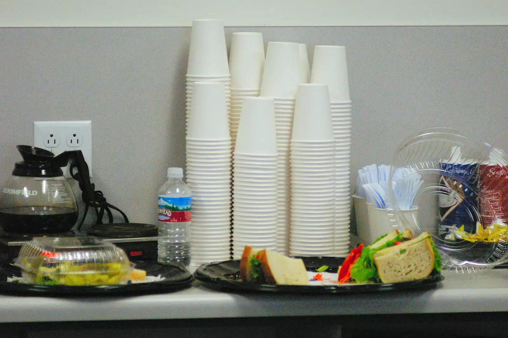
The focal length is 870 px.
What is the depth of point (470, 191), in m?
1.92
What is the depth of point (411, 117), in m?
2.08
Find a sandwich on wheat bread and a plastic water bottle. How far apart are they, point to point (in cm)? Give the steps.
Sandwich on wheat bread: pixel (392, 259), depth ~ 162.4 cm
Plastic water bottle: pixel (174, 220), depth ~ 177.5 cm
Gap across the image ~ 42.5 cm
Depth gap = 177.5 - 162.4 = 15.1 cm
Straight-line distance = sqrt(gap across the image**2 + depth gap**2) = sqrt(42.5**2 + 15.1**2) = 45.1 cm
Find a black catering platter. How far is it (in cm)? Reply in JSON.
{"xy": [234, 281], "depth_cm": 161.6}
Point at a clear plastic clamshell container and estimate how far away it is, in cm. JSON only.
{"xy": [72, 261], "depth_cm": 158.6}
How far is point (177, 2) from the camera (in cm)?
199.8
